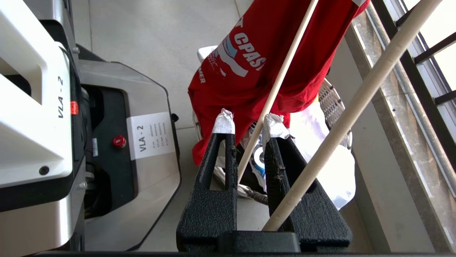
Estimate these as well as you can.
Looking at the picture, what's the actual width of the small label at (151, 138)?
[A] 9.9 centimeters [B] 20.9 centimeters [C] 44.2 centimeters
[A] 9.9 centimeters
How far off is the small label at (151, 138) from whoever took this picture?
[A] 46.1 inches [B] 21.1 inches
[B] 21.1 inches
